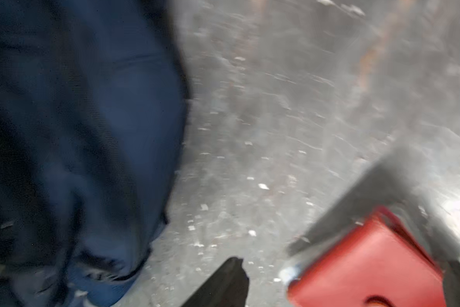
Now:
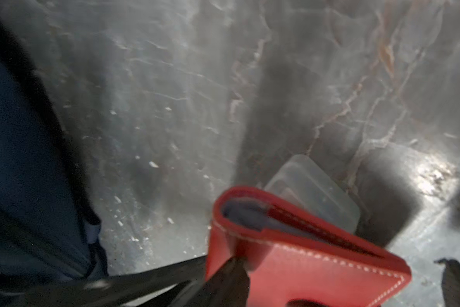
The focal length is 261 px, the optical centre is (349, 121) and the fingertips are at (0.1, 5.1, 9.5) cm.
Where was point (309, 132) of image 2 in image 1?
[410, 189]
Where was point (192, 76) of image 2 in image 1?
[334, 137]
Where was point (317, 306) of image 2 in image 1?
[390, 306]
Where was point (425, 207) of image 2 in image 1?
out of view
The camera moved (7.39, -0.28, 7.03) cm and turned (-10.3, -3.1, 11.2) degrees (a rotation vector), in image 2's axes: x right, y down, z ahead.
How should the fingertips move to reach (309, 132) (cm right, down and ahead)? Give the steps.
In image 1: (410, 189)
Lens distortion: small
With the camera's turn undone = (410, 189) rotated by (10.3, 3.1, -11.2) degrees = (431, 127)
Parallax in x = 431 - 309 = 122 px
Pixels from centre = 431 - 349 = 82 px
Depth = (focal length * move right - pixels from centre * move ahead) / parallax = (261 * 7.39 - 82 * 7.03) / 122 = (1928.79 - 576.46) / 122 = 1352.33 / 122 = 11.1 cm
Right of the camera = (x - centre x) * depth / focal length = (309 - 349) * 11.1 / 261 = -1.7 cm
Down from the camera = (y - centre y) * depth / focal length = (132 - 121) * 11.1 / 261 = 0.5 cm
From the fingertips = (right, down, depth) - fingertips = (-1.7, 0.5, 11.1) - (0.1, 5.1, 9.5) = (-1.8, -4.6, 1.6) cm
Between the fingers? no
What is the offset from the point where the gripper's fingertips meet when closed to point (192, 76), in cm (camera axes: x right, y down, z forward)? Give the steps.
In image 1: (334, 137)
Lens distortion: small
With the camera's turn undone = (334, 137) rotated by (10.3, 3.1, -11.2) degrees = (347, 91)
Parallax in x = 347 - 192 = 155 px
Pixels from centre = 347 - 349 = -2 px
Depth = (focal length * move right - pixels from centre * move ahead) / parallax = (261 * 7.39 - (-2) * 7.03) / 155 = (1928.79 - (-14.06)) / 155 = 1942.85 / 155 = 12.5 cm
Right of the camera ≈ -7.5 cm
Down from the camera ≈ -2.0 cm
From the fingertips = (right, down, depth) - fingertips = (-7.5, -2.0, 12.5) - (0.1, 5.1, 9.5) = (-7.6, -7.1, 3.0) cm
Between the fingers? no
